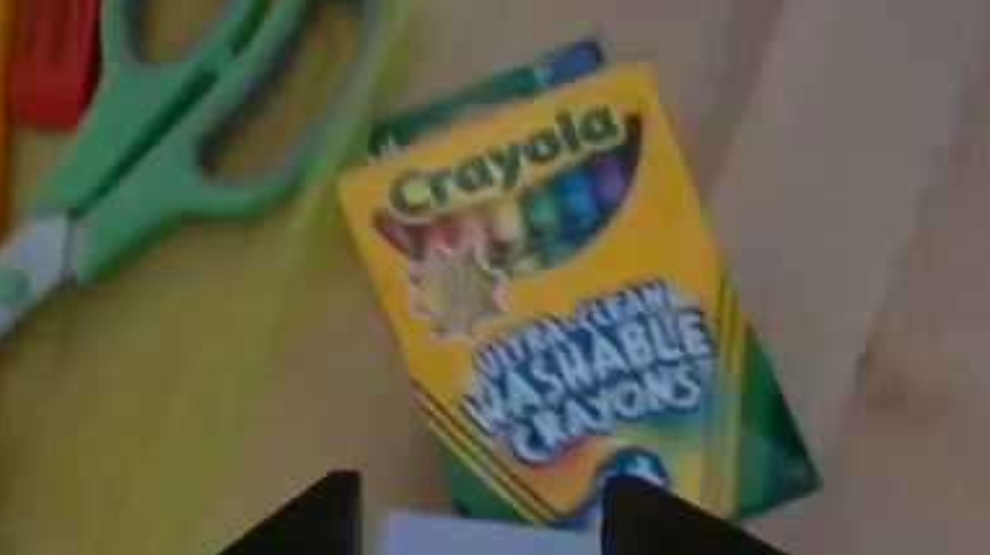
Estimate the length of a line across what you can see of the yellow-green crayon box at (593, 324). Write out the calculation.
Actual span ≈ 6.8 cm
Edges: (420, 394), (721, 274)
Span in pixels = sqrt((721 - 420)^2 + (394 - 274)^2) = 324 px
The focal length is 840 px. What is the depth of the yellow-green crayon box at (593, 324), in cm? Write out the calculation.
Distance from the camera = focal length * actual span / span in pixels = 840 * 6.8 / 324 = 17.6 cm
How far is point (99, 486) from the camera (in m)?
0.205
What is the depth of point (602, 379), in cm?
17.7
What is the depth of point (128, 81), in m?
0.201
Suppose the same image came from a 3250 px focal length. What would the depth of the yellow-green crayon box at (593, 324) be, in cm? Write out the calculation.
Distance from the camera = focal length * actual span / span in pixels = 3250 * 6.8 / 324 = 68.2 cm
